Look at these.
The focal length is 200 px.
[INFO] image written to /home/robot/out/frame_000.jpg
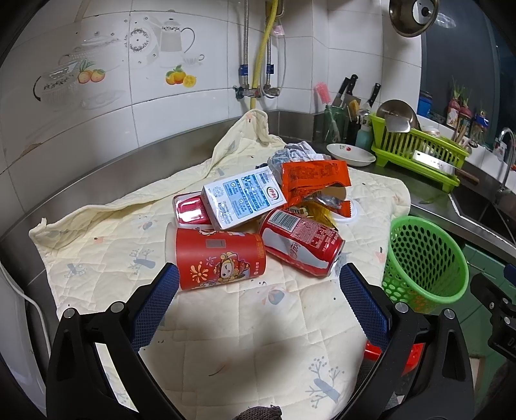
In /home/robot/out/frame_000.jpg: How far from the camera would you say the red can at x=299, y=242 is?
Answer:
23.8 cm
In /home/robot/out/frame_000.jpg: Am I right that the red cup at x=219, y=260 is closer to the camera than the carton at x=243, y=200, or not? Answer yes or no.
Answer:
Yes
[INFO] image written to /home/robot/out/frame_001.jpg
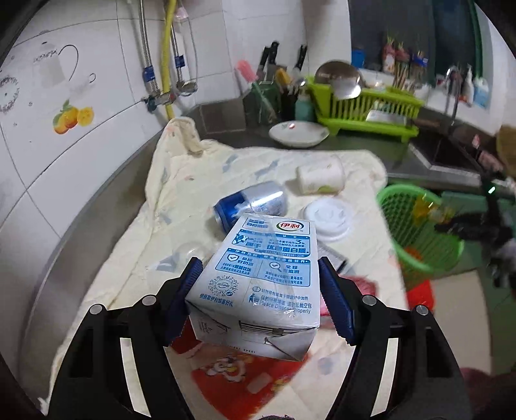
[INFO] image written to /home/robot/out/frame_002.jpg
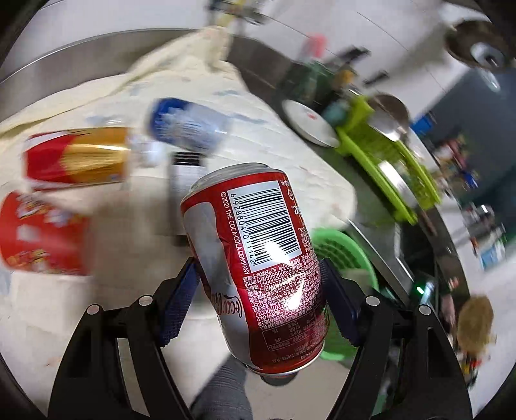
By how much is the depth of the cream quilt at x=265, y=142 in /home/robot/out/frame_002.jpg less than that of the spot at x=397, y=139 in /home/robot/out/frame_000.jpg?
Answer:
15.9 cm
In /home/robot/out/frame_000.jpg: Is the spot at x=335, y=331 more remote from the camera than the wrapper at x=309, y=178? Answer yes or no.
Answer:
No
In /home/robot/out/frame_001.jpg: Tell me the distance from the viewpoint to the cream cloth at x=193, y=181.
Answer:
45.8 cm
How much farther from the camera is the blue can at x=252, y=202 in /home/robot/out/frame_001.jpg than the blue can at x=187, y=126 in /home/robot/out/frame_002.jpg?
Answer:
6.5 cm
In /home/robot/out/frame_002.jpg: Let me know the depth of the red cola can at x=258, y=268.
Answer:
8.4 cm
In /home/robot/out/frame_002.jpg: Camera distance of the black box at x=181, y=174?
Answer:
22.7 cm
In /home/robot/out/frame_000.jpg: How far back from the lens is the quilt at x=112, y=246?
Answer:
28.4 cm
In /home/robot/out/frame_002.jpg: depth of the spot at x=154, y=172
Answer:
23.0 cm
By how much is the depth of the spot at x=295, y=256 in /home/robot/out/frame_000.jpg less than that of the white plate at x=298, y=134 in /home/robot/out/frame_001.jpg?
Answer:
36.0 cm
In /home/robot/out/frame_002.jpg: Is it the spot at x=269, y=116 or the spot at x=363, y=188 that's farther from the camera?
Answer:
The spot at x=363, y=188
